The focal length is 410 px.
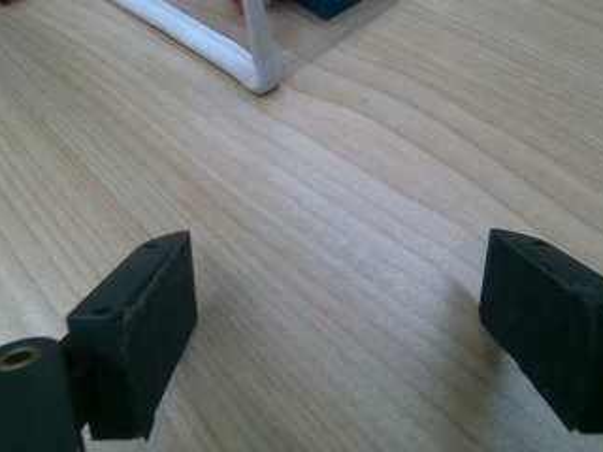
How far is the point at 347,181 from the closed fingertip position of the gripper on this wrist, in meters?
0.023

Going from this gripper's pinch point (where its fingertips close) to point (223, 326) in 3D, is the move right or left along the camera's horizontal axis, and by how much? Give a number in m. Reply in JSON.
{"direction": "left", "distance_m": 0.029}

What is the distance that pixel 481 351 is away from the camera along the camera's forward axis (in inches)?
3.87

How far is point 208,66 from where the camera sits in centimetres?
15.0

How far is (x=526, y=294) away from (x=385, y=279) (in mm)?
40

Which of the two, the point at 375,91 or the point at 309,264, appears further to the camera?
the point at 375,91

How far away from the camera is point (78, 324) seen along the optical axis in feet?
0.196

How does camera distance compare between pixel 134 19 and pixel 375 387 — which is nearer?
pixel 375 387

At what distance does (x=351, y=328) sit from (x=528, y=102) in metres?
0.102

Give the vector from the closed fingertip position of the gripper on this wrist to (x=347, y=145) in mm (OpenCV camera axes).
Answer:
(5, -32, 18)

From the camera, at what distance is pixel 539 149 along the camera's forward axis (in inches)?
5.09

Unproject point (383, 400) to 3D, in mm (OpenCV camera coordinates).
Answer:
(19, 40, 93)

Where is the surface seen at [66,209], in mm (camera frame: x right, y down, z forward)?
(-68, -5, 119)

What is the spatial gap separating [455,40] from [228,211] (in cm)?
11.2

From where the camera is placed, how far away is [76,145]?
13.1 centimetres

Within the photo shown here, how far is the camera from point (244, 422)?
3.58 inches

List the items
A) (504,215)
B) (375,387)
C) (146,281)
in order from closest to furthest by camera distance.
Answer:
(146,281) → (375,387) → (504,215)

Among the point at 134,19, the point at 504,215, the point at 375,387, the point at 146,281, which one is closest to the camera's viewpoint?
the point at 146,281

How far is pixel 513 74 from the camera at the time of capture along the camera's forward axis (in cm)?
14.7

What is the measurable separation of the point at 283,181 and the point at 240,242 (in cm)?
2.3

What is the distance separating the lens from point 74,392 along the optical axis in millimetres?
58

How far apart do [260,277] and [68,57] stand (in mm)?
117

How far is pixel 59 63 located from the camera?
0.496ft

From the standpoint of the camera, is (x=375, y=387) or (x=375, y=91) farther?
(x=375, y=91)

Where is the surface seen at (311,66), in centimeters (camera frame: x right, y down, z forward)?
(0.4, -5.8, 15.0)

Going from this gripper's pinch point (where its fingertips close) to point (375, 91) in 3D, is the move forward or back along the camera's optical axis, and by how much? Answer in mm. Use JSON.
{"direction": "forward", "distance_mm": 31}

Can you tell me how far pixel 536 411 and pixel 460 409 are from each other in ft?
0.056
